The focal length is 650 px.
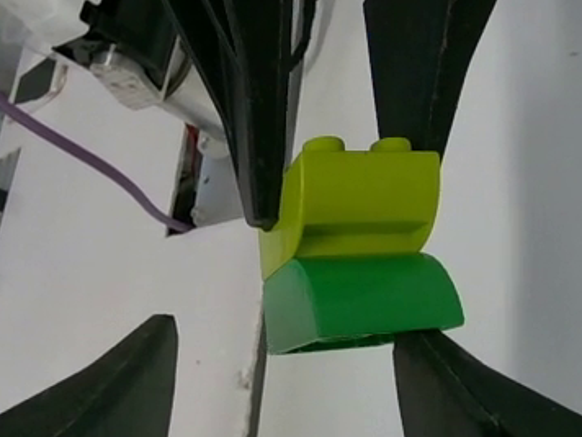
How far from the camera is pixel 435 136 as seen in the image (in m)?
0.148

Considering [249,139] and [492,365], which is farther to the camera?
[492,365]

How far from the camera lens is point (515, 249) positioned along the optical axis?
33.2cm

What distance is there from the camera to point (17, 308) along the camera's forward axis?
72.4 cm

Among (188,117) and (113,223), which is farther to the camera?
(113,223)

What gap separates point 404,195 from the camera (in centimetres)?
13.9

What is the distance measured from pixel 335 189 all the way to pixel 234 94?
1.35 inches

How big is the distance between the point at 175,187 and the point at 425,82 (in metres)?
0.448

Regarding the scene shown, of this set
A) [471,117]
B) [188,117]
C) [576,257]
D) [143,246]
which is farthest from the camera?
[143,246]

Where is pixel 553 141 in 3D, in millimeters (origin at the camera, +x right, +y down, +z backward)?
(138, -40, -338)

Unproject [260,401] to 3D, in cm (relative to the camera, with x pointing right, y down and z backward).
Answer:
(-2.0, 12.2, -42.6)

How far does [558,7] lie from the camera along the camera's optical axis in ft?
1.195

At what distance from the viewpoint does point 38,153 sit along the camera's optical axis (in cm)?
83.0

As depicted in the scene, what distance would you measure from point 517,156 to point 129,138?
435mm

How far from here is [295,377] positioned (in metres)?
0.406

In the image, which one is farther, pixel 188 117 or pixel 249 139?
pixel 188 117

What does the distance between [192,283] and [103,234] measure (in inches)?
6.76

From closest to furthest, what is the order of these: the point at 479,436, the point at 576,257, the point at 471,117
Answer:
the point at 479,436
the point at 576,257
the point at 471,117

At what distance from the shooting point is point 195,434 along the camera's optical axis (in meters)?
0.446

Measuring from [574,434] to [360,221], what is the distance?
2.65 inches

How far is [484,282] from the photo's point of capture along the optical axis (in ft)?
1.107

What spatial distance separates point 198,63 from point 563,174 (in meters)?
0.231

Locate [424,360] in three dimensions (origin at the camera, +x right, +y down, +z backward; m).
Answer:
(0.025, 0.027, -0.119)
